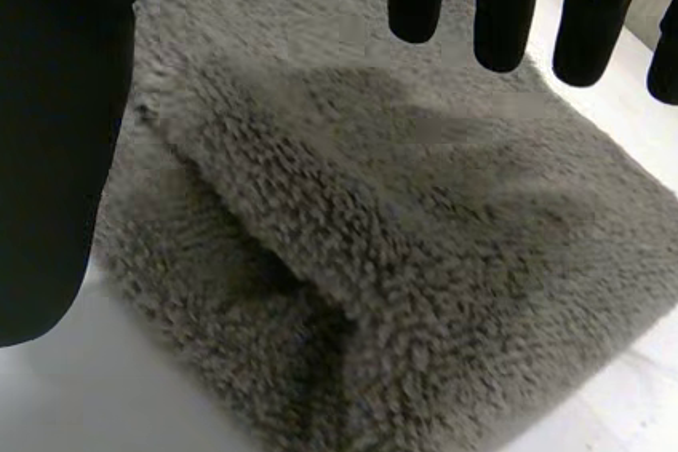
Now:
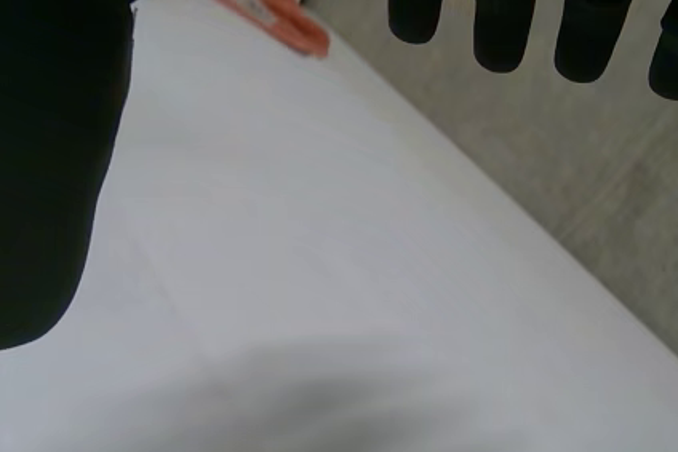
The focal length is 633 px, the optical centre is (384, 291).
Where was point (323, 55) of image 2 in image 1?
out of view
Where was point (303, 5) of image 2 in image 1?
out of view
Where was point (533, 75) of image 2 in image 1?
out of view
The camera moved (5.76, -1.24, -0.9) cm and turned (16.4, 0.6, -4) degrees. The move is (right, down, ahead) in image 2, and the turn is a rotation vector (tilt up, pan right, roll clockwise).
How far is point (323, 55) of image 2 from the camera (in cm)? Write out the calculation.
Same point in image 1: out of view, so can't triangulate
Depth by eye ≈ 75.9 cm
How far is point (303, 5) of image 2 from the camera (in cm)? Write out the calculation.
Same point in image 1: out of view, so can't triangulate
Depth by eye ≈ 98.1 cm
